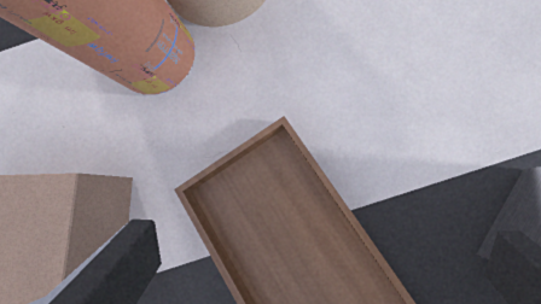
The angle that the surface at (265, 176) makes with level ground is 0°.
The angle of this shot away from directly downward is 12°.
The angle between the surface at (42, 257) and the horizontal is 0°.
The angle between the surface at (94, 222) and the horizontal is 90°.
